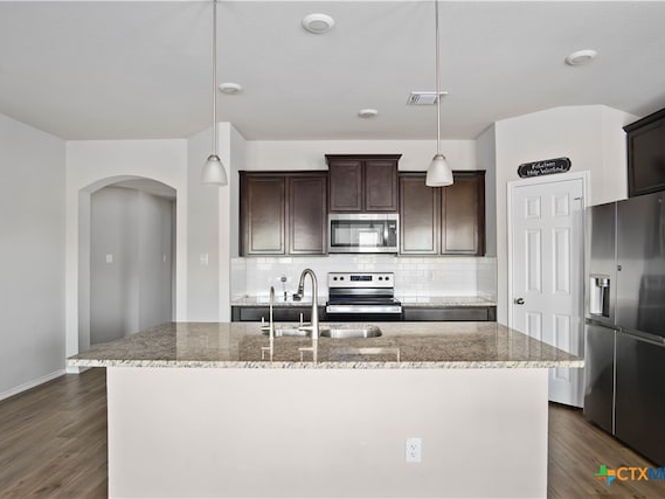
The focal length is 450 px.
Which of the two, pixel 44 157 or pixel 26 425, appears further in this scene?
pixel 44 157

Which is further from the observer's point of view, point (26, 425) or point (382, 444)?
point (26, 425)

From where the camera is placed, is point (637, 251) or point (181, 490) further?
point (637, 251)

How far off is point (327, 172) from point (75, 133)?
8.61 feet

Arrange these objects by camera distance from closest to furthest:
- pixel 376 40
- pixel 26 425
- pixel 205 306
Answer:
pixel 376 40, pixel 26 425, pixel 205 306

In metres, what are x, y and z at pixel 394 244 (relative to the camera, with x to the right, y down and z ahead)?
(0.63, -0.05, 4.55)

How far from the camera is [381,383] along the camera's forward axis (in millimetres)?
2122

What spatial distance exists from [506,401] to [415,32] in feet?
6.72

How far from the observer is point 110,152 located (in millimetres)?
4776

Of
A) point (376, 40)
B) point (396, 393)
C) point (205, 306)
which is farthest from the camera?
point (205, 306)

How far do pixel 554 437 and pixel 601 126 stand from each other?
99.6 inches

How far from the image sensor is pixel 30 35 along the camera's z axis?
8.31 ft

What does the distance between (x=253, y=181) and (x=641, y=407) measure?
3700 mm

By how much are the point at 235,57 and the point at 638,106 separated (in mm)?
3205

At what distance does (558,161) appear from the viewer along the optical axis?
12.9 feet

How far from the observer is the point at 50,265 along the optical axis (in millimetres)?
4560

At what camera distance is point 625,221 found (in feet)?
10.0

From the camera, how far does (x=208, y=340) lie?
2.31 m

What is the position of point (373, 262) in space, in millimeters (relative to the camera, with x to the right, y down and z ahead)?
(449, 142, 4935)

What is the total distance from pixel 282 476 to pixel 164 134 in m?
3.63

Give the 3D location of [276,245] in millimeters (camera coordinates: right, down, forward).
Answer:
(-586, -37, 4623)

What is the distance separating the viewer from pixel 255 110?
3908mm

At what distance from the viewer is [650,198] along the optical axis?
9.34ft
